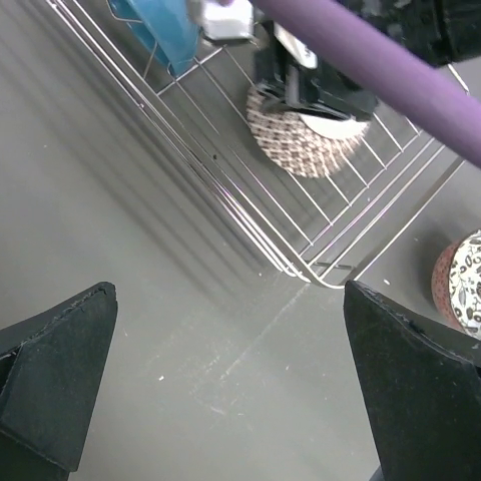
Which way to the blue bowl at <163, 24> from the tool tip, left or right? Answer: Hmm, left.
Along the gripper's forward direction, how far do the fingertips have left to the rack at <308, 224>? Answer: 0.187 meters forward.
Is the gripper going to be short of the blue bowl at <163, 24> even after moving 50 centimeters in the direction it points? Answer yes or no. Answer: no
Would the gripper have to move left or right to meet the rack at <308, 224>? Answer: Easy: right.
